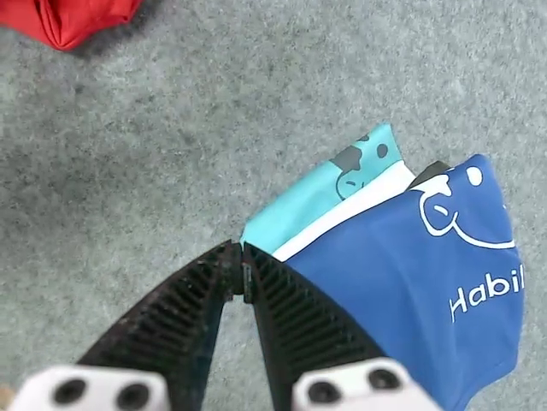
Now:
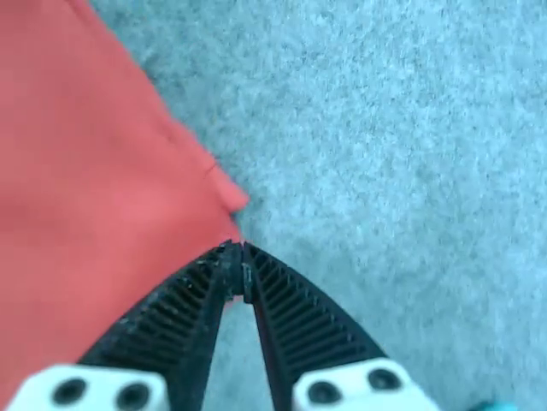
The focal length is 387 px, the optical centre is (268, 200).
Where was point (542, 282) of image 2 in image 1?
[401, 40]
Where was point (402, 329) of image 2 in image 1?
[302, 73]
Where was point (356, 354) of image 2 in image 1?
on the gripper
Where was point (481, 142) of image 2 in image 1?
out of view
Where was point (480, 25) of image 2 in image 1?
out of view
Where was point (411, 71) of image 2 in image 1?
out of view
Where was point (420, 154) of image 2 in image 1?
out of view
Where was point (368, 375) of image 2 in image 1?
on the gripper
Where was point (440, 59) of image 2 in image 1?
out of view
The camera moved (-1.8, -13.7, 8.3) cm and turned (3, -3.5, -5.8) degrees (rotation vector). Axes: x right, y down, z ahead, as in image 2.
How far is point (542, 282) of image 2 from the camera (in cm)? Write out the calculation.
Same point in image 1: (401, 40)
Lens distortion: small
Without the rotation = (401, 40) rotated by (-3, 3.5, 5.8) degrees = (440, 75)
Disparity in y = 75 - 282 = -207 px
Pixels from centre = 75 - 200 = -125 px
Depth = (focal length * move down - pixels from centre * move ahead) / disparity = (387 * (-13.7) - (-125) * 8.3) / (-207) = (-5301.9 - (-1037.5)) / (-207) = -4264.4 / (-207) = 20.6 cm
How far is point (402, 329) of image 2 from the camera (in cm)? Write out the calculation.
Same point in image 1: (302, 73)
Lens distortion: small
Without the rotation = (302, 73) rotated by (-3, 3.5, 5.8) degrees = (337, 99)
Disparity in y = 99 - 329 = -230 px
Pixels from centre = 99 - 200 = -101 px
Depth = (focal length * move down - pixels from centre * move ahead) / disparity = (387 * (-13.7) - (-101) * 8.3) / (-230) = (-5301.9 - (-838.3)) / (-230) = -4463.6 / (-230) = 19.4 cm
